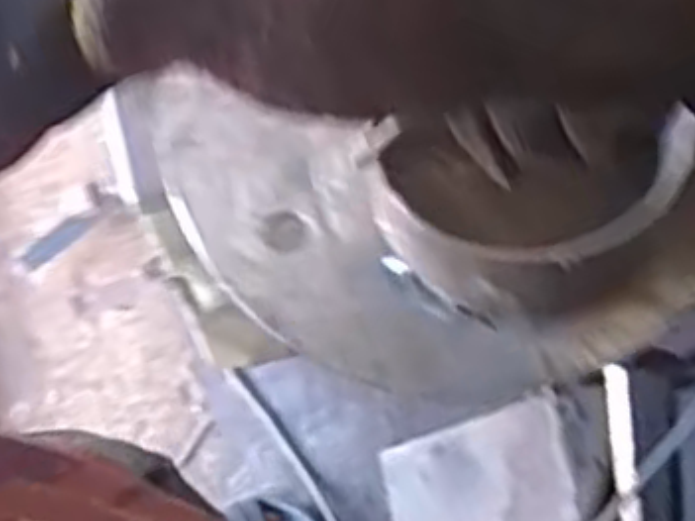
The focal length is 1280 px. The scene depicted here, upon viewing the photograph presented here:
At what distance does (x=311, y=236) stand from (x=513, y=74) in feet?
0.77

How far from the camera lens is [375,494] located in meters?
1.31

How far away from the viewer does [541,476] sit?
1.07m

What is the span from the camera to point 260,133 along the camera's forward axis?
1.715 feet

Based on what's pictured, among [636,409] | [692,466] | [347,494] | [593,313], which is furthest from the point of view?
[347,494]

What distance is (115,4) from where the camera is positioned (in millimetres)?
257

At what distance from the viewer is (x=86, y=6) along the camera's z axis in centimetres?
25.9

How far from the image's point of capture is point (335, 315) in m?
0.49

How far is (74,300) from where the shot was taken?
4.608 ft

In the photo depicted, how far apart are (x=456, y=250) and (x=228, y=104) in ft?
0.46

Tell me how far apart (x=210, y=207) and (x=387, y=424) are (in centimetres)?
82.8

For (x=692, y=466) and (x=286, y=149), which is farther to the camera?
(x=692, y=466)

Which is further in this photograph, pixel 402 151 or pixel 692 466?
pixel 692 466

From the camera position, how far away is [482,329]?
485mm

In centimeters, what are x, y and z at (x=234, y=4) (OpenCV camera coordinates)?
(-2.2, -5.1, 25.5)

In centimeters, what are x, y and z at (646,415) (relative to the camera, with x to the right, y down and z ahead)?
(25.6, 13.2, 108.1)

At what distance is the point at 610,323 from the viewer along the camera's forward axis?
48.4 centimetres

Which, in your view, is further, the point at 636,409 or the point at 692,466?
the point at 636,409

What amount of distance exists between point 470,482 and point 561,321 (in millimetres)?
680

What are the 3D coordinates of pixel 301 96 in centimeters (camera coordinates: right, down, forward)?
(-1.0, -3.6, 28.1)

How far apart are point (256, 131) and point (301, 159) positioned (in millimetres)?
22

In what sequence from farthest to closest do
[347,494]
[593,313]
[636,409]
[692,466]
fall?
[347,494]
[636,409]
[692,466]
[593,313]

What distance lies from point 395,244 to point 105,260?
0.96m
